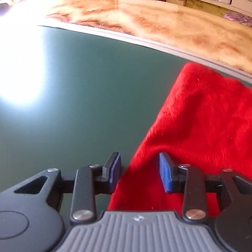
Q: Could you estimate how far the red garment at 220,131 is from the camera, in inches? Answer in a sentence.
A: The z-distance from the camera to the red garment at 220,131 is 7.1 inches.
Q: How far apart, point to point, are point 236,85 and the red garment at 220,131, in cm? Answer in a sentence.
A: The straight-line distance between point 236,85 and the red garment at 220,131 is 8.1 centimetres.
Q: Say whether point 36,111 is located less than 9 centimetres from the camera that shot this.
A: No.
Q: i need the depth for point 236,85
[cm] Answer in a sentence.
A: Measured from the camera, point 236,85 is 21.4 centimetres away.
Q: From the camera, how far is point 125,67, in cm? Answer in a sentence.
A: Point 125,67 has a depth from the camera of 25.7 centimetres.
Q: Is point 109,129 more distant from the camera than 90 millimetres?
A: Yes.
